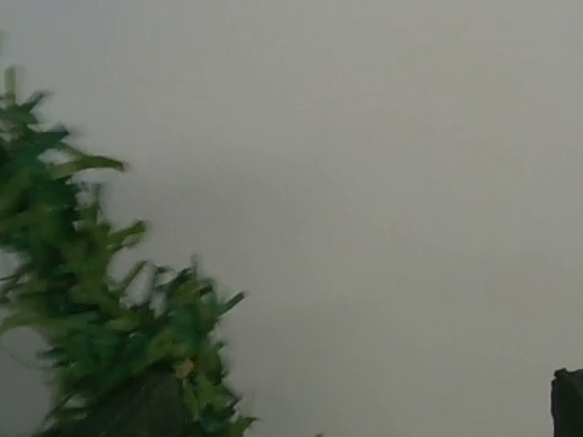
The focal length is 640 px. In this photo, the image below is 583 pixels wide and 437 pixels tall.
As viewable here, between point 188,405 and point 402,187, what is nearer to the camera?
point 188,405

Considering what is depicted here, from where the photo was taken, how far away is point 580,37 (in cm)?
22.5

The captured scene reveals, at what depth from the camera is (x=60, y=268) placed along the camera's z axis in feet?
0.33

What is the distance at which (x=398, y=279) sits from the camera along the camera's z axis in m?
0.24

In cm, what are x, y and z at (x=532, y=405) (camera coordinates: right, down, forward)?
(10.8, 8.4, 27.9)

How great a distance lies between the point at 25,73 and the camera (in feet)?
0.68

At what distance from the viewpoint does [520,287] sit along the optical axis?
255 millimetres

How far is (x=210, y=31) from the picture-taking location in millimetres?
207

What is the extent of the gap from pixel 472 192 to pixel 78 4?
5.94 inches

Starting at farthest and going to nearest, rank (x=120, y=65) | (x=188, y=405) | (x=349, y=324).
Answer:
(x=349, y=324), (x=120, y=65), (x=188, y=405)

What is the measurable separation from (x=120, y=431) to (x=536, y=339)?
0.23 metres

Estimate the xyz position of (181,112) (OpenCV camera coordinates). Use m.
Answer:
(-0.036, -0.036, 0.214)

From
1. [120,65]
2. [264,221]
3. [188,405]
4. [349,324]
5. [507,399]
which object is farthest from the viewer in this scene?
[507,399]

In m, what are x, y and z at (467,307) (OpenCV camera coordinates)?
(0.072, 0.036, 0.254)

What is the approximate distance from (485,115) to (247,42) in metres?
0.09

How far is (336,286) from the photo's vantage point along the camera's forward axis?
0.24 meters

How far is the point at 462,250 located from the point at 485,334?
4.2 centimetres

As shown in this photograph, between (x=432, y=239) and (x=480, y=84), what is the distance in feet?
0.20

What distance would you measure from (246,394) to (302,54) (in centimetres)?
13.4

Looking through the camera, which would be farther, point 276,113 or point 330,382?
point 330,382

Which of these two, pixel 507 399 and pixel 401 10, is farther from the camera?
pixel 507 399

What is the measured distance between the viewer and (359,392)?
0.26m

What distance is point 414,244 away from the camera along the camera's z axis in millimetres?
240
